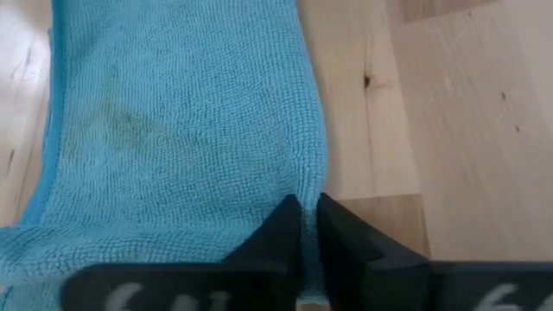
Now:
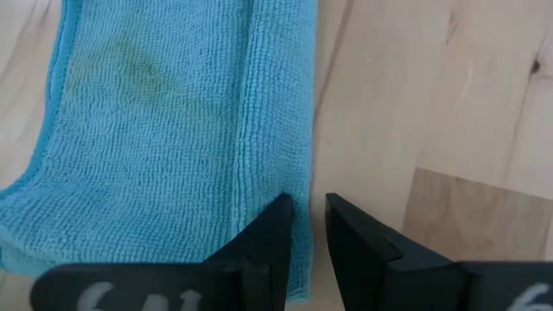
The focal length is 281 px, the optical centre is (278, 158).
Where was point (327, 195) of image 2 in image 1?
on the gripper
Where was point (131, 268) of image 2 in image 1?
on the gripper
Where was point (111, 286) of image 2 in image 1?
on the gripper
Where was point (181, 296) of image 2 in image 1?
on the gripper
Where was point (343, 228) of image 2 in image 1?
on the gripper
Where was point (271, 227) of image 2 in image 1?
on the gripper
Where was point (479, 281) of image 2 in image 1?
on the gripper
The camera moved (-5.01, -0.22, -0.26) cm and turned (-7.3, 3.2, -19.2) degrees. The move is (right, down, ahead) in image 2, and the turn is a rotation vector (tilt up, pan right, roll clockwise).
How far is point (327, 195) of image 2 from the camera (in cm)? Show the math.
In image 1: it moves with the camera, so can't triangulate
Estimated depth ≈ 10.3 cm
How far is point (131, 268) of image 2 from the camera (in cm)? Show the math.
In image 1: it moves with the camera, so can't triangulate
Estimated depth ≈ 3.5 cm
